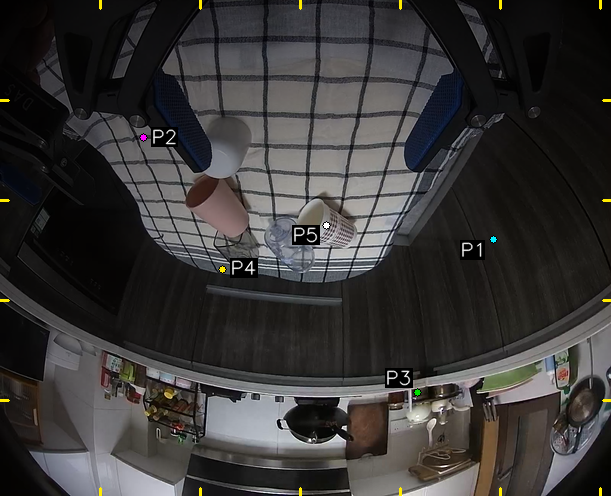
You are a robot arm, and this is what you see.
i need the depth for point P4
63.6cm

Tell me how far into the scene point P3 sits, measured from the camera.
105.6cm

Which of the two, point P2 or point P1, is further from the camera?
point P1

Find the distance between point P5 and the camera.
37.1cm

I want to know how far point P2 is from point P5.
34.0cm

